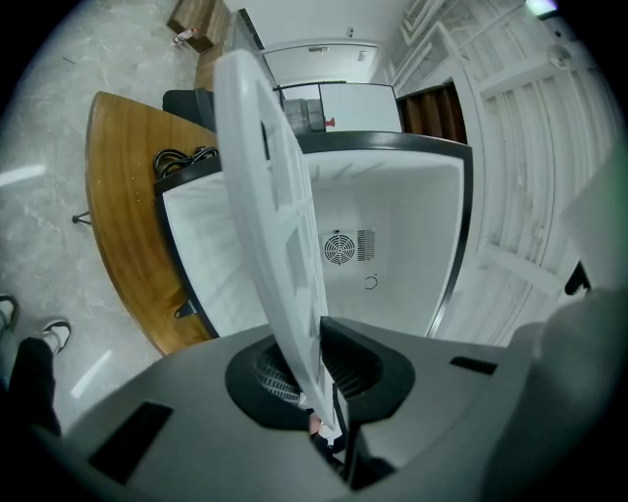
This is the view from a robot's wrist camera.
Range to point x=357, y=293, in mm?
About 442 millimeters.
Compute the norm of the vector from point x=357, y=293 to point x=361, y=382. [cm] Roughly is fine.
About 40 centimeters.
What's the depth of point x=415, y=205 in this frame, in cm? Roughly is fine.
About 24 centimeters.
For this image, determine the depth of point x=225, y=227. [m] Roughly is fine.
About 0.30 meters.
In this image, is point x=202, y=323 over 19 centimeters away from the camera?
Yes.
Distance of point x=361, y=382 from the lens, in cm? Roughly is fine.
About 7 centimeters.
